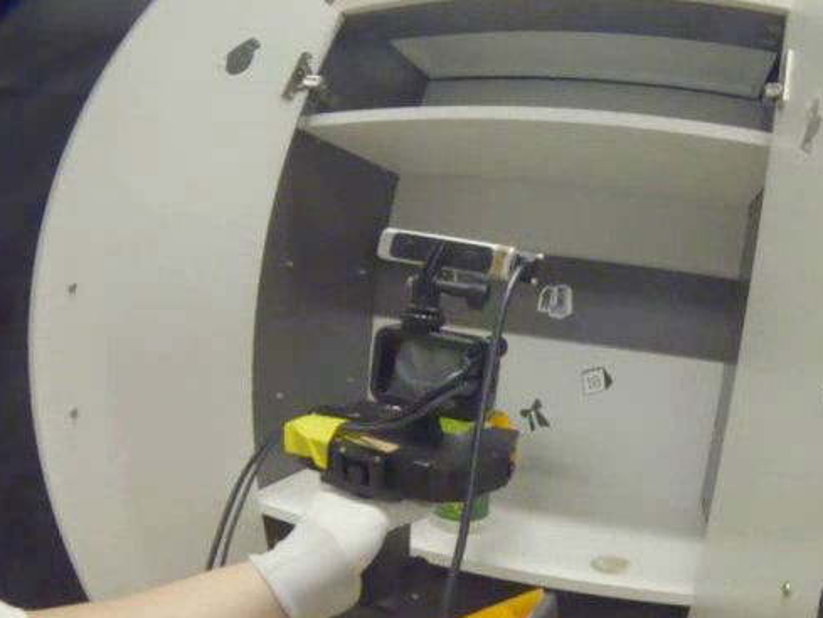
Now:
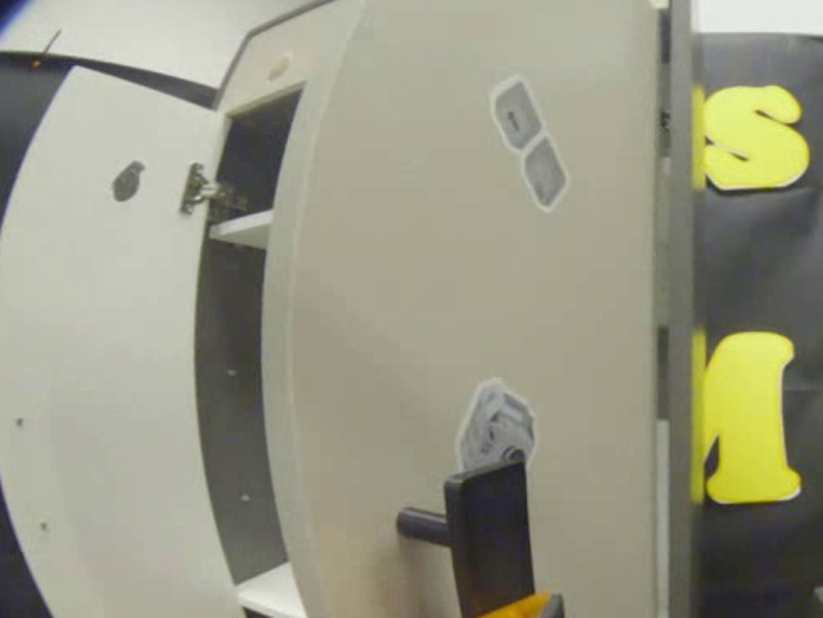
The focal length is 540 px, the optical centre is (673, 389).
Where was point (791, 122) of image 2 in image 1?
out of view
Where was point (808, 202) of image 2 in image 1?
out of view
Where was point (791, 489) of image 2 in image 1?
hidden
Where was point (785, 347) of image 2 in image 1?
hidden
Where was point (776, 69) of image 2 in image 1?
out of view
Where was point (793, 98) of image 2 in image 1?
out of view
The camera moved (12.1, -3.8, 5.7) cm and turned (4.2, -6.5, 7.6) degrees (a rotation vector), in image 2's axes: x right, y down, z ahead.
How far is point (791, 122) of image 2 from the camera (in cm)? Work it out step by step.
Match in image 1: out of view, so can't triangulate
Estimated depth: about 86.0 cm
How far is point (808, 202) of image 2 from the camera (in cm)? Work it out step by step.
Match in image 1: out of view, so can't triangulate
Estimated depth: about 86.8 cm
